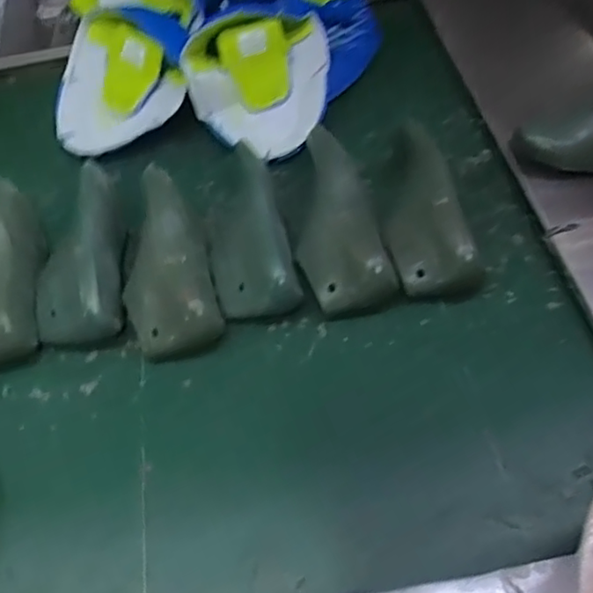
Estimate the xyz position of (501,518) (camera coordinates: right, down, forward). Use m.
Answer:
(0.166, 0.180, 0.512)

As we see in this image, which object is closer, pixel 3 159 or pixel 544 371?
pixel 544 371

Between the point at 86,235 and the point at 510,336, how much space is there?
44.1cm

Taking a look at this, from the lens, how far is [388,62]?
86.6 cm

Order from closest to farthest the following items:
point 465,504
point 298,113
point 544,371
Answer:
point 465,504
point 544,371
point 298,113

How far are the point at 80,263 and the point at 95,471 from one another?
20.8cm

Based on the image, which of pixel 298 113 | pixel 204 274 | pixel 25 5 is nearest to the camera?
pixel 204 274

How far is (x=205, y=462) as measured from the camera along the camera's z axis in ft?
1.911

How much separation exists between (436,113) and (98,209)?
43.3cm

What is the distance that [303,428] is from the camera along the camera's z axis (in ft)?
1.969

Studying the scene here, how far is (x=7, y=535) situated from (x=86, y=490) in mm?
73

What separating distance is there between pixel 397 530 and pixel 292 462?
110mm

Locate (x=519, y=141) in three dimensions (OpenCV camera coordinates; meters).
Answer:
(0.251, -0.175, 0.712)

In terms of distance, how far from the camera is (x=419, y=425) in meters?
0.584

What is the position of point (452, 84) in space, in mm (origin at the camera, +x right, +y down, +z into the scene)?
(201, -273, 814)

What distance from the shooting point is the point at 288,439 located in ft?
1.956

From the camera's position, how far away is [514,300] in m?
0.639

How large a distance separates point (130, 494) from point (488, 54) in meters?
0.858

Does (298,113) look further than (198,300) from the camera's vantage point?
Yes

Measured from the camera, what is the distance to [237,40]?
779 mm

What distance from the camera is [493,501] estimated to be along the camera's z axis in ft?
1.722

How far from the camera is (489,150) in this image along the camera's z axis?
2.483 ft

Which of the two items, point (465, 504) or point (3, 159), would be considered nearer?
point (465, 504)
